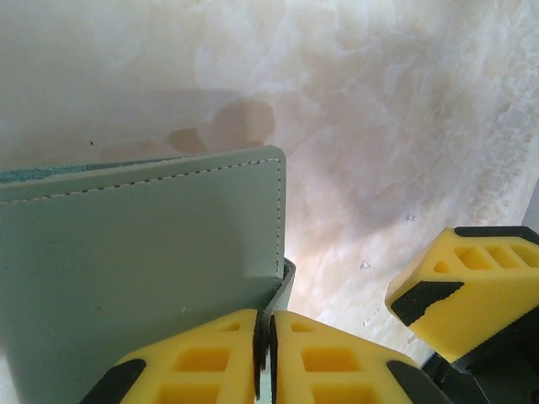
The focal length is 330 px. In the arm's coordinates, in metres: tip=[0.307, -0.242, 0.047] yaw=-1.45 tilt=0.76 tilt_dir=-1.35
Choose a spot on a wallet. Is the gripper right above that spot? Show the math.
Wallet: pixel (126, 254)
Spot straight below the gripper: (245, 309)
Error right in the image: about -0.030 m
Error up in the image: about 0.029 m
Image right, in the arm's axes = (cos(yaw), sin(yaw)) = (cos(-1.45), sin(-1.45)) = (0.121, -0.993)
Image up, in the arm's axes = (-sin(yaw), cos(yaw)) = (0.993, 0.121)
Move = error right * image right + error up * image up = -0.030 * (0.121, -0.993) + 0.029 * (0.993, 0.121) = (0.025, 0.033) m
Target = tip + move = (0.307, -0.242) + (0.025, 0.033) = (0.332, -0.209) m
Distance to move = sqrt(0.025^2 + 0.033^2) = 0.041 m
Lined up (within 0.02 m)? 0.041 >= 0.02, so no
